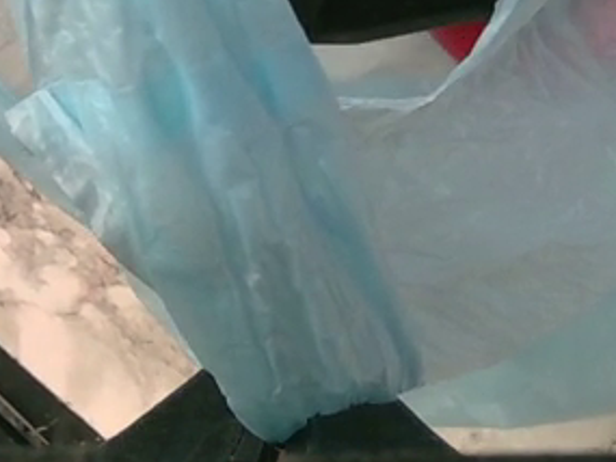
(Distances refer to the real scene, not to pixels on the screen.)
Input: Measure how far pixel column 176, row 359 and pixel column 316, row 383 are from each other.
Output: ~264 millimeters
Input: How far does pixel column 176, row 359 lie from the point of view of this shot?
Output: ~348 millimeters
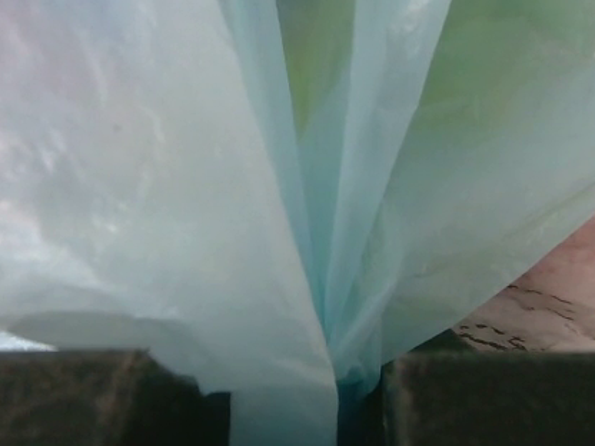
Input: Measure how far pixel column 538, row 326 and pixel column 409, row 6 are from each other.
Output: ~81 millimeters
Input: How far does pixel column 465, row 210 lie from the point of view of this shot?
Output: ~112 millimeters
